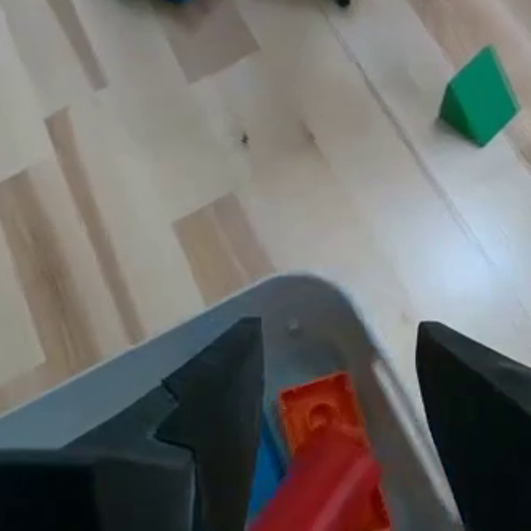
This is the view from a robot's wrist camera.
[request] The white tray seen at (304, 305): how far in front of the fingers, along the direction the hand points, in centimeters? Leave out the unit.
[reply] 8.5
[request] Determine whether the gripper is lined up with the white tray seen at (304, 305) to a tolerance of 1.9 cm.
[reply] No.
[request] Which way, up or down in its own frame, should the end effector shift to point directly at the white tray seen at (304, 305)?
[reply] down
